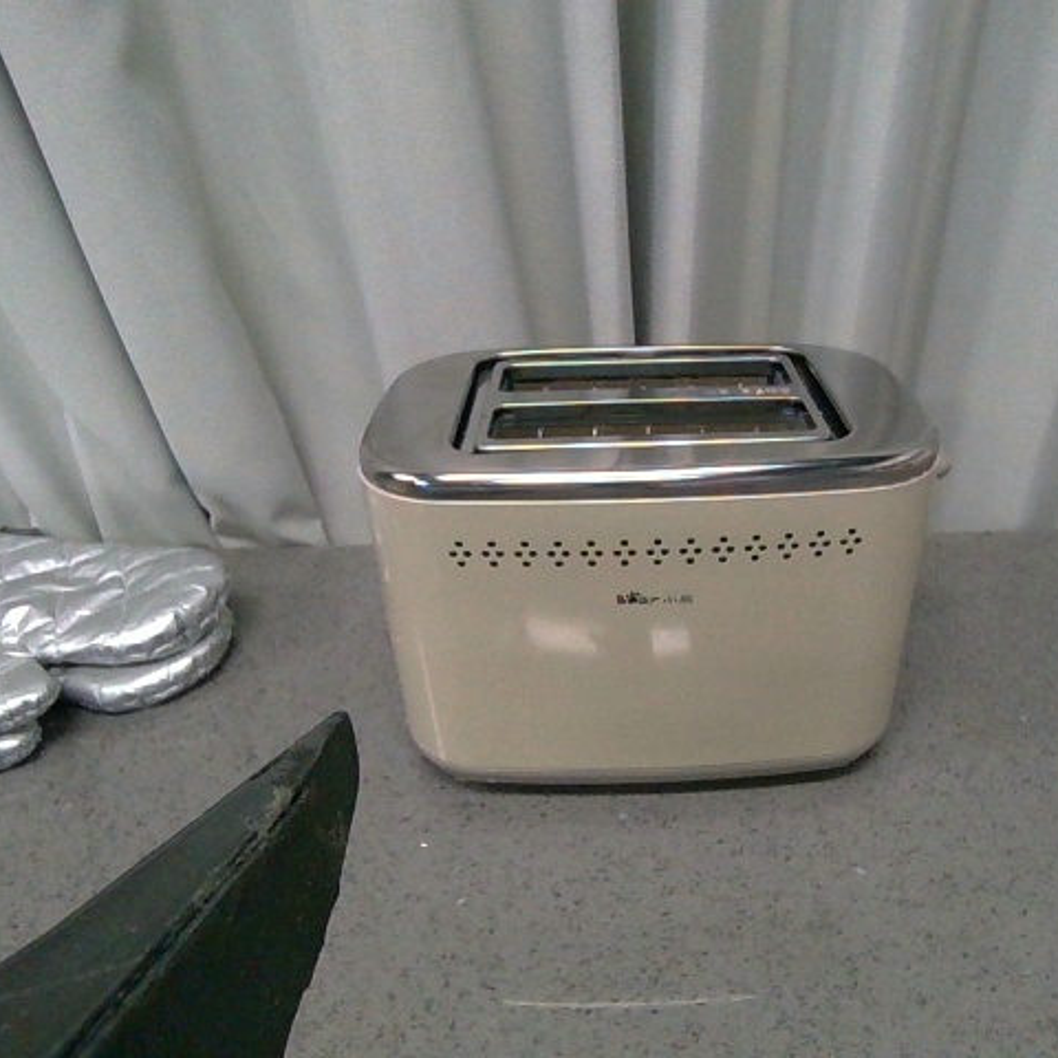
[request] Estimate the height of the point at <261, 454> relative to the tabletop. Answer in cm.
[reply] It's 8 centimeters up.
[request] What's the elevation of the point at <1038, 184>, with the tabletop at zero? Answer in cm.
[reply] It's 24 centimeters up.
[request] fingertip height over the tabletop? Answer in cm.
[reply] The drop is 26 centimeters.
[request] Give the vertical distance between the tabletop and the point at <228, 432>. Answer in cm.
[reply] It's 10 centimeters up.
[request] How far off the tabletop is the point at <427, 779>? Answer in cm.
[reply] Its height is 0 centimeters.
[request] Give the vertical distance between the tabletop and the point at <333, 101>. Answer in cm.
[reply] It's 30 centimeters up.
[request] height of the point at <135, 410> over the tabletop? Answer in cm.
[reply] It's 12 centimeters up.
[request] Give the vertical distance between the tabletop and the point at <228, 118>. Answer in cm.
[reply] Its height is 29 centimeters.
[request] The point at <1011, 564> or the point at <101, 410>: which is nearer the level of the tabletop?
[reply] It's the point at <1011, 564>.
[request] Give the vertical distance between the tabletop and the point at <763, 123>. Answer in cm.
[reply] It's 28 centimeters up.
